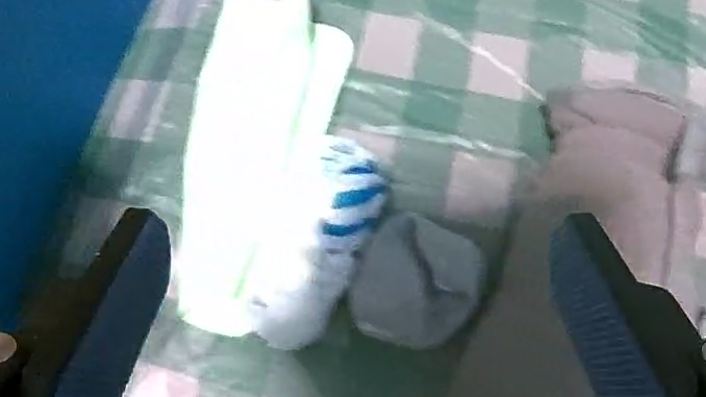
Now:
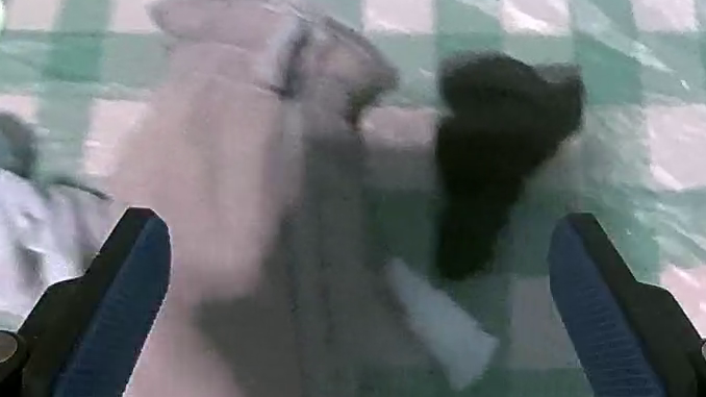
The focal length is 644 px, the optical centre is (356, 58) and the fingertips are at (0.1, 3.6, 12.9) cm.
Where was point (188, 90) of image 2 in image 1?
[599, 166]
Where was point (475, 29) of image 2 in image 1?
out of view
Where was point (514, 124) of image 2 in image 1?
out of view
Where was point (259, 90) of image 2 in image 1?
[658, 175]
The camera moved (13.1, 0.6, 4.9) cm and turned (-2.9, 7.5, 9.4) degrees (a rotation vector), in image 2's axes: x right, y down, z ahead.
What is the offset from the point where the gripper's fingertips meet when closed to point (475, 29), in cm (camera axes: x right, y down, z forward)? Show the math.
In image 1: out of view, so can't triangulate
Estimated depth ~ 27.1 cm
Right of the camera = (x - centre x) * depth / focal length = (475 - 356) * 27.1 / 644 = 5.0 cm
Down from the camera = (y - centre y) * depth / focal length = (29 - 58) * 27.1 / 644 = -1.2 cm
Offset = (right, down, depth) - fingertips = (5.0, -1.2, 27.1) - (0.1, 3.6, 12.9) = (4.9, -4.8, 14.2) cm
Would the fingertips close on that exact spot? no
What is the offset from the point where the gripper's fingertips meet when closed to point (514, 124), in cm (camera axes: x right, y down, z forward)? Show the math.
In image 1: out of view, so can't triangulate
Estimated depth ~ 21.8 cm
Right of the camera ~ 5.5 cm
Down from the camera ~ 2.3 cm
Offset = (right, down, depth) - fingertips = (5.5, 2.3, 21.8) - (0.1, 3.6, 12.9) = (5.4, -1.3, 8.9) cm
Would the fingertips close on that exact spot? no
